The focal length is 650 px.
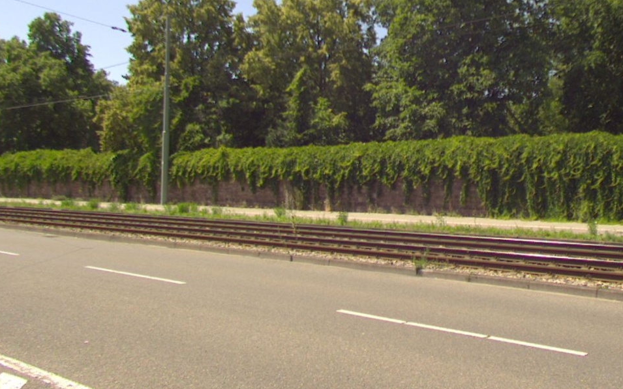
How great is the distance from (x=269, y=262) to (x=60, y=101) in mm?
56850

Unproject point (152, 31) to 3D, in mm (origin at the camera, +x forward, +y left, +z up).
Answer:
(45710, 10758, 10868)

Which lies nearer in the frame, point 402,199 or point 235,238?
point 235,238

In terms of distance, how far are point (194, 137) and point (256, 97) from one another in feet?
15.6

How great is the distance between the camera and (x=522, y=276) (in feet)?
34.1

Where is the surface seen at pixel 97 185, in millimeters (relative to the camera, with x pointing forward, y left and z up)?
(44405, 13731, 607)

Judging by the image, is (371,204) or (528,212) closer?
(528,212)

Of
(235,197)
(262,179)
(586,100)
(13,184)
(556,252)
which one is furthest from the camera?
(13,184)

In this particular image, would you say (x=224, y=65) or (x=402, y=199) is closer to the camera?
(x=402, y=199)

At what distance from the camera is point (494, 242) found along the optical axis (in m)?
16.4

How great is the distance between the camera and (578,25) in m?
27.9

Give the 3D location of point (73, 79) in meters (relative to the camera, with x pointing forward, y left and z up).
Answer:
(71.28, 24.65, 11.84)

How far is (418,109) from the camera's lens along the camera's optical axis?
26826mm

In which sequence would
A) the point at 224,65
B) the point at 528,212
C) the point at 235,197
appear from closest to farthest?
the point at 528,212 < the point at 235,197 < the point at 224,65

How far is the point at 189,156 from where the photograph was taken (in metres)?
37.3

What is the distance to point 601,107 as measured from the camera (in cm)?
2730

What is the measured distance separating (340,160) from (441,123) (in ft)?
15.9

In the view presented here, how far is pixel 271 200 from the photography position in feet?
106

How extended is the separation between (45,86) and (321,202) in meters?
39.0

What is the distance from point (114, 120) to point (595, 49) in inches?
1120

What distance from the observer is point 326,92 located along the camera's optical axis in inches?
1665

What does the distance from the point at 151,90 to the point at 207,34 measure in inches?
232

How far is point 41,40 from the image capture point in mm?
68912
